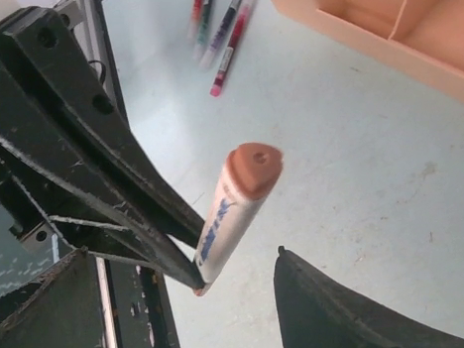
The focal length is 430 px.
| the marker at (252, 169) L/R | right |
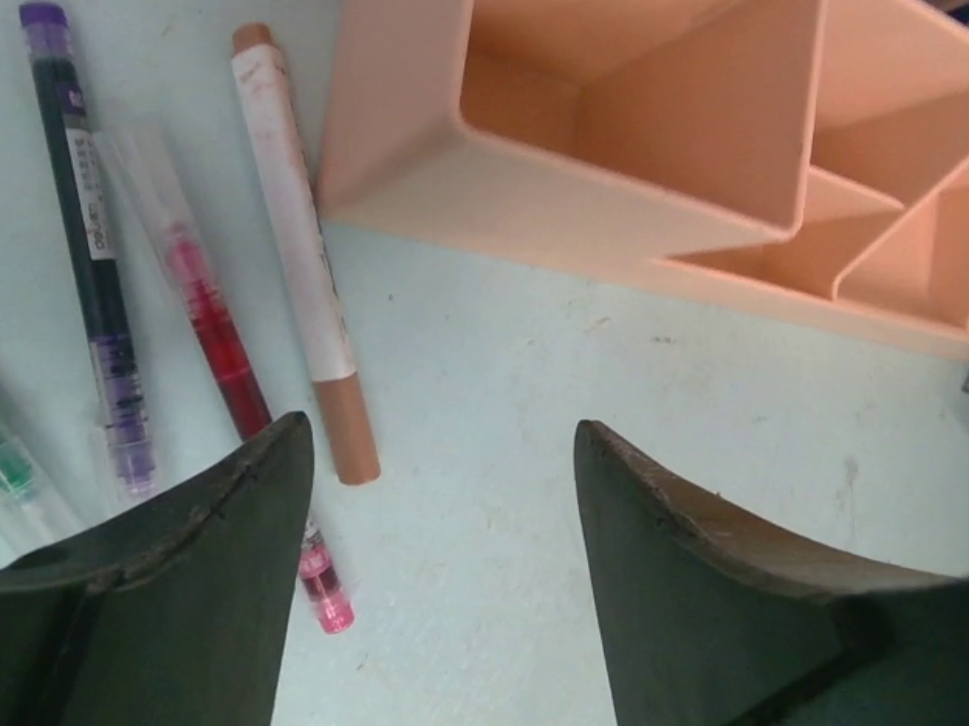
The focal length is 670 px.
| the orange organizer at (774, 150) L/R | right |
